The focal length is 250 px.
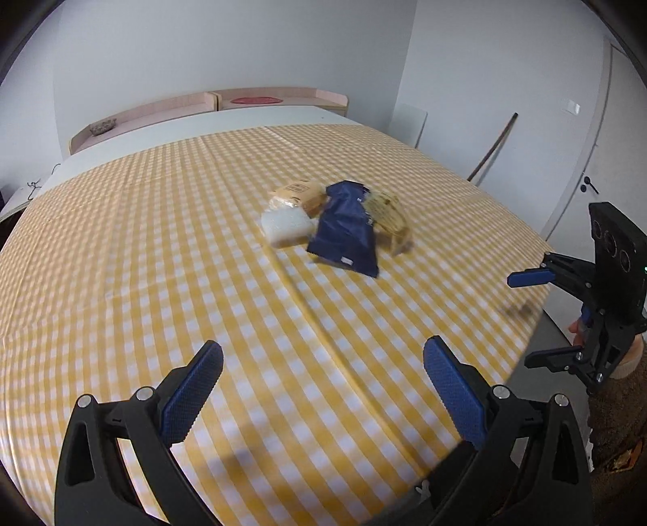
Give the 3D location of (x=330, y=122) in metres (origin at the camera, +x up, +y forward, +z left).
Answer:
(0.510, 0.768, -0.023)

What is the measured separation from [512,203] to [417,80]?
4.077 feet

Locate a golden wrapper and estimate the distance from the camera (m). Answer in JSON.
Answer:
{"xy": [385, 216], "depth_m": 0.261}

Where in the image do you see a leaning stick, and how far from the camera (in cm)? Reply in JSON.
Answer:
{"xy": [491, 147], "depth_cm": 128.4}

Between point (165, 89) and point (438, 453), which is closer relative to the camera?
point (438, 453)

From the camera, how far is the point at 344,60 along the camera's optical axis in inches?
52.54

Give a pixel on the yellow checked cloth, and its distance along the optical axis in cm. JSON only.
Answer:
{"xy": [201, 263], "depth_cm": 22.8}

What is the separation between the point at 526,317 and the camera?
0.235m

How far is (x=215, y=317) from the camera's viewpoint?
0.189 metres

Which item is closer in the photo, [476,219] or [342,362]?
[342,362]

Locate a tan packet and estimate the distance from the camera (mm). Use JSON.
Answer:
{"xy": [299, 194], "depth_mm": 299}

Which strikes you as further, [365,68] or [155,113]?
[365,68]

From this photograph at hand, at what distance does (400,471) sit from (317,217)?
286mm

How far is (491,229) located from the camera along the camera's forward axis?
1.261ft

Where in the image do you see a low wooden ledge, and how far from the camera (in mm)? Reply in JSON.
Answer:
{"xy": [305, 101], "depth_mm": 1263}

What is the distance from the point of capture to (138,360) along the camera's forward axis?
0.475 ft

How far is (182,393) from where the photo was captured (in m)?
0.069

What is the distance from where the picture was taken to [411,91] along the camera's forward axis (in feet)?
5.301

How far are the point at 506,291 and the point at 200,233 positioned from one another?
38.6 cm

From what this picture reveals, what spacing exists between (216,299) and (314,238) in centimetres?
11.1

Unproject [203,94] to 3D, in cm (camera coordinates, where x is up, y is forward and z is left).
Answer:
(100.7, 106.5, 70.2)

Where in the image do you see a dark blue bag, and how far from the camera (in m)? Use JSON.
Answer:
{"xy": [346, 234], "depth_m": 0.248}

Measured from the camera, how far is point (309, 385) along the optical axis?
16.1 cm
